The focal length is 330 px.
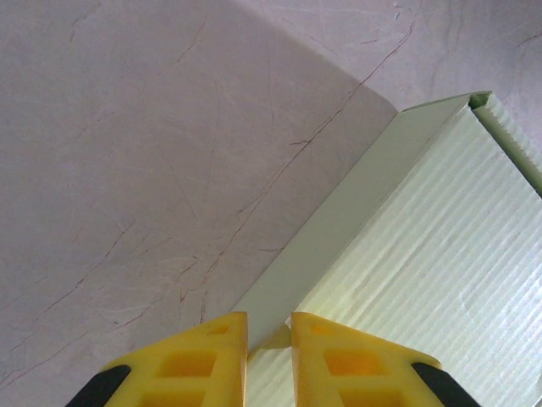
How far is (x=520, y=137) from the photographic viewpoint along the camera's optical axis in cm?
9.9

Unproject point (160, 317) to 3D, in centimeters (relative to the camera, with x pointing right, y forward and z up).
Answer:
(-4.0, 12.5, -4.2)

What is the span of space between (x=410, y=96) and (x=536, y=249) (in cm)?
7.1

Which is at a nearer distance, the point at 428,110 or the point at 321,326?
the point at 321,326

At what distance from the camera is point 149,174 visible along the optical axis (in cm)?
11.6

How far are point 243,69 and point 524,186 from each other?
9.9 centimetres

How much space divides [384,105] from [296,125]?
37mm

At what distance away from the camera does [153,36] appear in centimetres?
10.9

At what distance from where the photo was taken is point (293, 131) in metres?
0.125

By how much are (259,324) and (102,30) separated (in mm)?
106

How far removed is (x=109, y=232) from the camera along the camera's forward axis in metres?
0.116

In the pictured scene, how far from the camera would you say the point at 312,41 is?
12.1cm

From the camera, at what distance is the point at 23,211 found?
108 millimetres

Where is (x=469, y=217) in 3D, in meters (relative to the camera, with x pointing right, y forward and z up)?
(0.062, 0.100, -0.004)

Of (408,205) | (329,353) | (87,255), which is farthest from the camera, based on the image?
(87,255)

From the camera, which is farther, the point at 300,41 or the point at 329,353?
the point at 300,41

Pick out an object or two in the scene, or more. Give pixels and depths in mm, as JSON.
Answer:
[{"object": "paper box", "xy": [423, 254], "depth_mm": 99}]

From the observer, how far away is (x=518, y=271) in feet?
0.354
